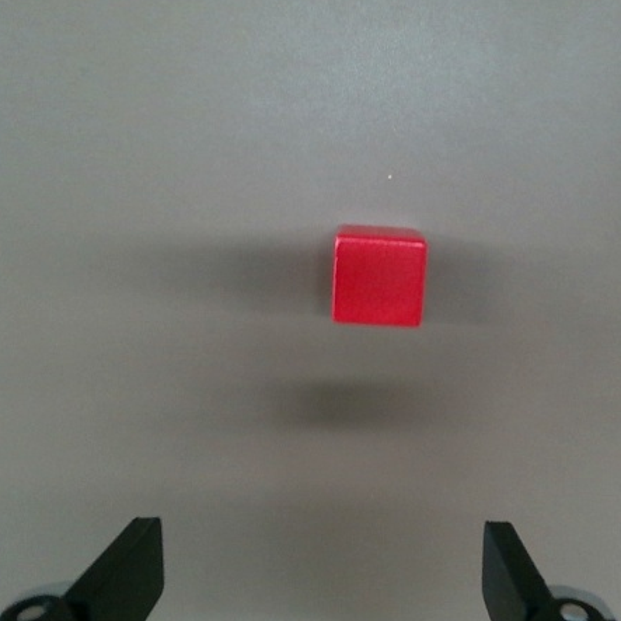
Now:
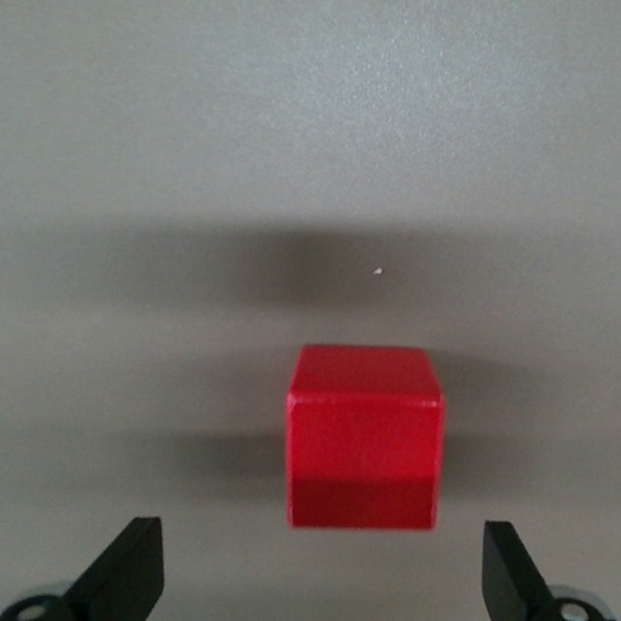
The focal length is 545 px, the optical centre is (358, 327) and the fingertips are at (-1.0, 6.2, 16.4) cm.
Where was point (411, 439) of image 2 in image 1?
[407, 267]
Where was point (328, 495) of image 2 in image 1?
[357, 300]
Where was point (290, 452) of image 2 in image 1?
[336, 273]
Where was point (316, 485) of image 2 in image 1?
[349, 294]
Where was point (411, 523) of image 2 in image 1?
[405, 320]
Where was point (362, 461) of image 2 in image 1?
[377, 281]
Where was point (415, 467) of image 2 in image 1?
[410, 284]
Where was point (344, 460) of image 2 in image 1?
[367, 280]
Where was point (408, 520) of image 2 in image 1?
[404, 318]
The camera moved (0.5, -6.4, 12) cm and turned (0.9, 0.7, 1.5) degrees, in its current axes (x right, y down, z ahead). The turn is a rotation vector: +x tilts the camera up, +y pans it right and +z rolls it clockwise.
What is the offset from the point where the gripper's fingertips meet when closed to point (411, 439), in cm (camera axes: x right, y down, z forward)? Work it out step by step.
Same point in image 1: (407, 267)
Lens distortion: small
With the camera's turn undone = (407, 267) rotated by (-0.9, -0.7, -1.5) degrees = (399, 275)
Shift in y = 275 - 439 = -164 px
Pixels from centre = 275 - 327 = -52 px
Depth = (focal length * move down - pixels from centre * move ahead) / shift = (545 * (-6.4) - (-52) * 12) / (-164) = (-3488 - (-624)) / (-164) = -2864 / (-164) = 17.5 cm
Right of the camera = (x - centre x) * depth / focal length = (411 - 358) * 17.5 / 545 = 1.7 cm
Down from the camera = (y - centre y) * depth / focal length = (439 - 327) * 17.5 / 545 = 3.6 cm
Offset = (right, down, depth) - fingertips = (1.7, 3.6, 17.5) - (-1.0, 6.2, 16.4) = (2.7, -2.6, 1.1) cm
Would the fingertips close on that exact spot? no
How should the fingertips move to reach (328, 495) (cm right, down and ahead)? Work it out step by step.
Same point in image 1: (357, 300)
Lens distortion: small
With the camera's turn undone = (357, 300) rotated by (-0.9, -0.7, -1.5) degrees = (350, 309)
Shift in y = 309 - 495 = -186 px
Pixels from centre = 309 - 327 = -18 px
Depth = (focal length * move down - pixels from centre * move ahead) / shift = (545 * (-6.4) - (-18) * 12) / (-186) = (-3488 - (-216)) / (-186) = -3272 / (-186) = 17.6 cm
Right of the camera = (x - centre x) * depth / focal length = (328 - 358) * 17.6 / 545 = -1.0 cm
Down from the camera = (y - centre y) * depth / focal length = (495 - 327) * 17.6 / 545 = 5.4 cm
Offset = (right, down, depth) - fingertips = (-1.0, 5.4, 17.6) - (-1.0, 6.2, 16.4) = (0.0, -0.8, 1.2) cm
Would the fingertips close on that exact spot? maybe
